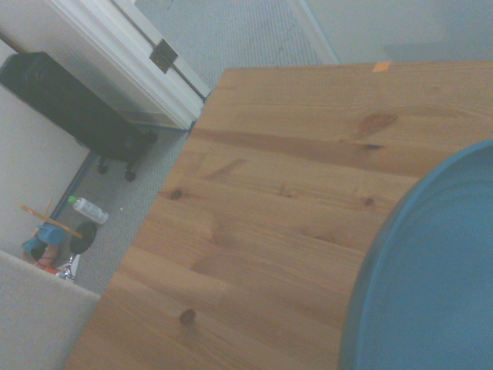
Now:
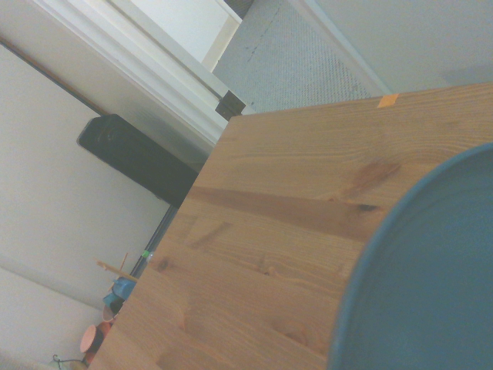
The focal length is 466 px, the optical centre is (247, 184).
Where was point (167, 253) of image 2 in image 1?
[178, 185]
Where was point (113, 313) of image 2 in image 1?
[34, 258]
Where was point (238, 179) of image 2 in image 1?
[244, 123]
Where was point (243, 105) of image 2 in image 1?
[176, 55]
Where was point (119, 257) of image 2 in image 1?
[36, 203]
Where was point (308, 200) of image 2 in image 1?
[320, 141]
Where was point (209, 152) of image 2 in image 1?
[138, 99]
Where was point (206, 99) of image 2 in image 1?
[140, 46]
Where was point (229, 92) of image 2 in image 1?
[163, 40]
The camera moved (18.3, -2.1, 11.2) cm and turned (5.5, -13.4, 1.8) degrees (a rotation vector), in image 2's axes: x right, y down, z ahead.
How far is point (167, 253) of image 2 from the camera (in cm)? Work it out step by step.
Same point in image 1: (178, 185)
Lens distortion: small
With the camera's turn undone = (178, 185) rotated by (-5.5, 13.4, -1.8) degrees = (288, 230)
Disparity in x = 288 - 167 = 121 px
Pixels from centre = 288 - 247 = 41 px
Depth = (focal length · move right - pixels from centre · move ahead) / disparity = (466 · 18.3 - 41 · 11.2) / 121 = (8527.8 - 459.2) / 121 = 8068.6 / 121 = 66.7 cm
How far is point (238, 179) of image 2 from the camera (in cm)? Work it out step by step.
Same point in image 1: (244, 123)
Lens distortion: small
With the camera's turn undone = (244, 123) rotated by (-5.5, 13.4, -1.8) degrees = (353, 166)
Disparity in x = 353 - 238 = 115 px
Pixels from centre = 353 - 247 = 106 px
Depth = (focal length · move right - pixels from centre · move ahead) / disparity = (466 · 18.3 - 106 · 11.2) / 115 = (8527.8 - 1187.2) / 115 = 7340.6 / 115 = 63.8 cm
